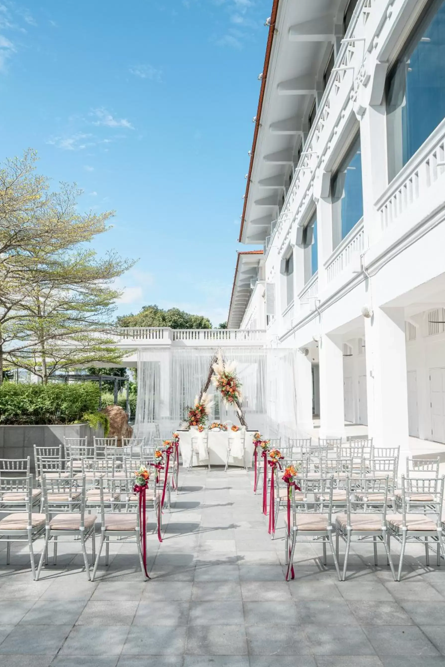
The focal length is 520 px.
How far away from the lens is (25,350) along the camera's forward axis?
15.1 metres

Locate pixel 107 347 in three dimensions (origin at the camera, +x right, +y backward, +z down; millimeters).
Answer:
(-3638, -16489, 462)

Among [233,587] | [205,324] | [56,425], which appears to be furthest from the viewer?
[205,324]

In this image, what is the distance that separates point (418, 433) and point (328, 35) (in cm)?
1089

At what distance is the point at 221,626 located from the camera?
3865 mm

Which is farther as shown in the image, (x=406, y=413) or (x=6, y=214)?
(x=6, y=214)

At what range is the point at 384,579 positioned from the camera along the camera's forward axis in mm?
4910

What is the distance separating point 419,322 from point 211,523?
33.7ft

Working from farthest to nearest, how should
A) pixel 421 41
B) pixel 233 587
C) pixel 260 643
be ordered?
pixel 421 41 > pixel 233 587 > pixel 260 643

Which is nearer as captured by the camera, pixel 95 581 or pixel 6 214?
pixel 95 581

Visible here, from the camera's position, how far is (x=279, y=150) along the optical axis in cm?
1880

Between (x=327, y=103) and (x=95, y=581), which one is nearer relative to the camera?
(x=95, y=581)

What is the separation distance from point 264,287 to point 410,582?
2167 centimetres

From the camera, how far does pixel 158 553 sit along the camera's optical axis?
5767mm

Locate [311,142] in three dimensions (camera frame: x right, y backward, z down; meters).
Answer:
(2.52, -14.94, -5.39)

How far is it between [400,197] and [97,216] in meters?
9.20

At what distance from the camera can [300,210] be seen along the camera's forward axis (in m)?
17.0

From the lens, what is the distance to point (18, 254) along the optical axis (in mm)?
14099

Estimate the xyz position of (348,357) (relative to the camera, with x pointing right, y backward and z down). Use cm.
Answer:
(568, -2361, 109)

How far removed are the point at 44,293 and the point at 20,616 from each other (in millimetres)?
12597

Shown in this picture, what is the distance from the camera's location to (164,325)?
59.8 metres

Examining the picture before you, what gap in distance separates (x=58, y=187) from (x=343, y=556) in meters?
12.2

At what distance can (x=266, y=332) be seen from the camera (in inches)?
1051
